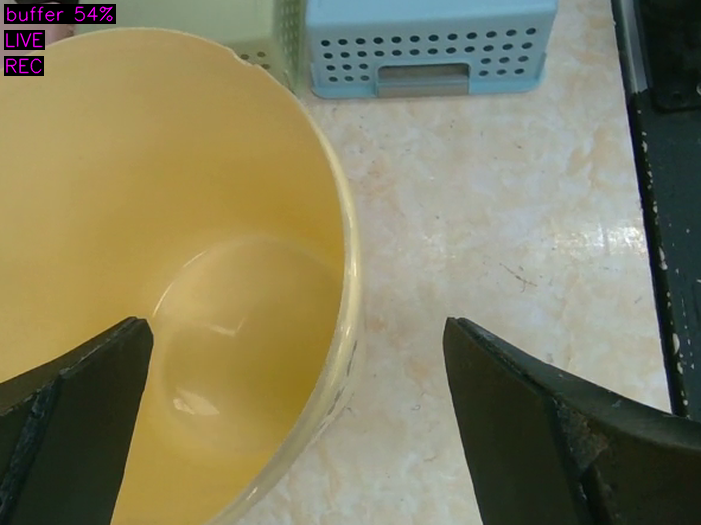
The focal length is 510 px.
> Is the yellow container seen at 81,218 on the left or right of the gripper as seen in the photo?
Left.
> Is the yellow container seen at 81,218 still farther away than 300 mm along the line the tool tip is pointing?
No.
